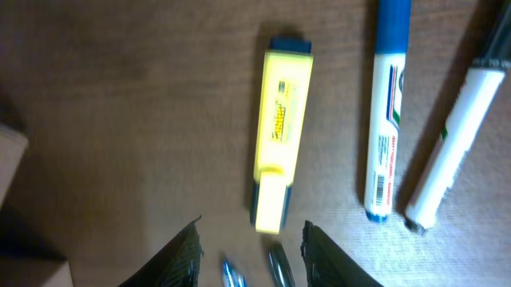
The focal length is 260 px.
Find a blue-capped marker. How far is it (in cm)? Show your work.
Pixel: (389, 99)
Edge pixels: (371, 109), (399, 112)
Size in pixels = sqrt((399 - 371)**2 + (112 - 109)**2) = 28 px
Actual size ~ 1.5 cm
Distance = focal length * actual size / size in pixels = 260 * 1.5 / 28 = 13.9 cm
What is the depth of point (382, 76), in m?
0.14
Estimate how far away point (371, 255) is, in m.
0.19
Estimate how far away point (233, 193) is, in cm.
18.0
